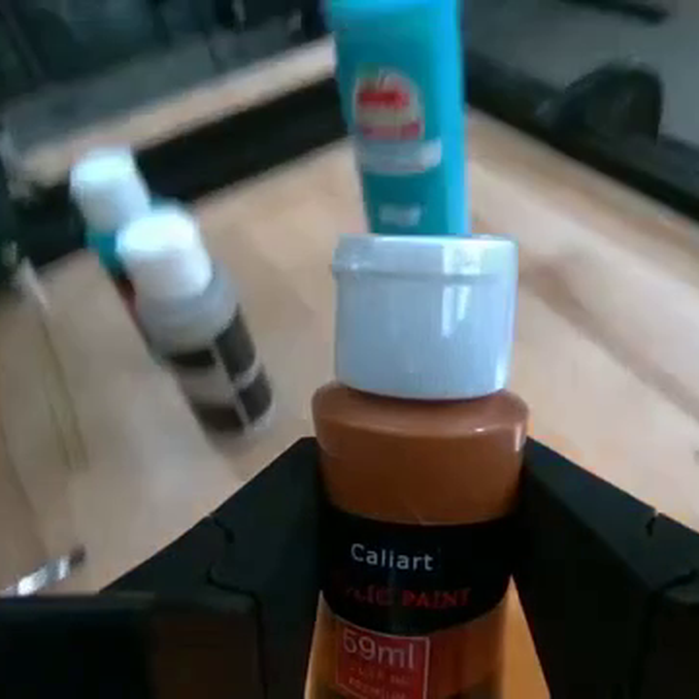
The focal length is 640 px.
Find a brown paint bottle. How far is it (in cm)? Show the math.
Position in the image: (418, 418)
Opposite edges: (320, 467), (518, 468)
Size in the image = √((518 - 320)² + (468 - 467)²) = 198 px
Real size ≈ 2.7 cm
Distance from the camera = focal length × real size / size in the image = 640 × 2.7 / 198 = 8.7 cm
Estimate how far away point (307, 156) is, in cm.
43.9
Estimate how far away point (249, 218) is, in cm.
39.6
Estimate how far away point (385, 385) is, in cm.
8.5
